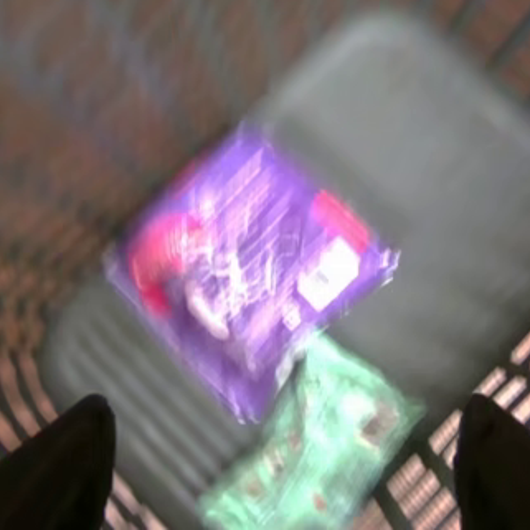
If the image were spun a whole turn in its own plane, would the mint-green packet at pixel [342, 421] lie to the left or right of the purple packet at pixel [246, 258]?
right
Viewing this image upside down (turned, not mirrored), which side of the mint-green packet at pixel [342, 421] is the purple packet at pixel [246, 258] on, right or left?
right
